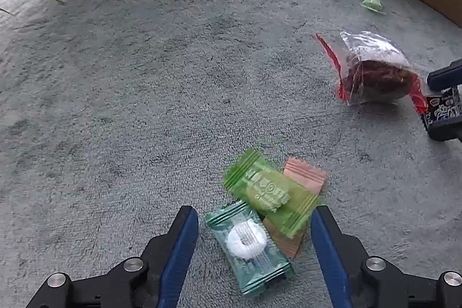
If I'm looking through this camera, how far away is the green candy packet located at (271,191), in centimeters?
13.0 centimeters.
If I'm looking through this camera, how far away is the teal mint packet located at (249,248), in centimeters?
11.7 centimeters.
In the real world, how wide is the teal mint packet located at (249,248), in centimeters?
2.2 centimeters.
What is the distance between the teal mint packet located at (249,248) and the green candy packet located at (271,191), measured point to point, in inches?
1.2 inches.
